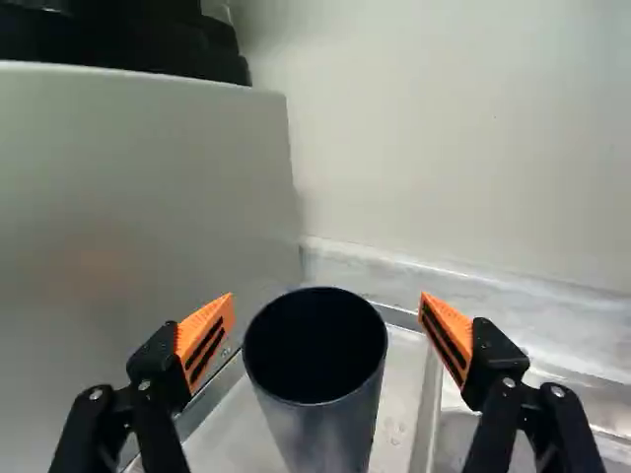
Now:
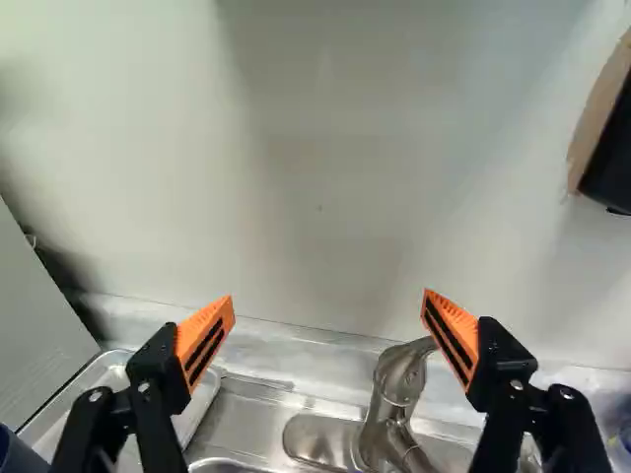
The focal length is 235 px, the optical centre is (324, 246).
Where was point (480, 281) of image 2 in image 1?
out of view
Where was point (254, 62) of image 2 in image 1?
out of view
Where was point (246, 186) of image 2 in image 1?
[556, 85]
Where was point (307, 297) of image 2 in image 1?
[578, 236]
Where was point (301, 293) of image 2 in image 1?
[571, 230]
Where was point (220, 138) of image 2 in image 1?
[545, 28]
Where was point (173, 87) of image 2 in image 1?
out of view
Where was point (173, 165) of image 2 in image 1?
[464, 69]
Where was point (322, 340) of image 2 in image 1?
[586, 296]
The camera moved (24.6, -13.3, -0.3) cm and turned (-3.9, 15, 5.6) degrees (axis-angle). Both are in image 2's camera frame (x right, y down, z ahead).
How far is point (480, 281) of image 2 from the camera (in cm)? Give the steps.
In image 1: out of view, so can't triangulate
Depth ≈ 28.2 cm
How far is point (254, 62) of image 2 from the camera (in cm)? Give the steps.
In image 1: out of view, so can't triangulate
Depth ≈ 21.1 cm
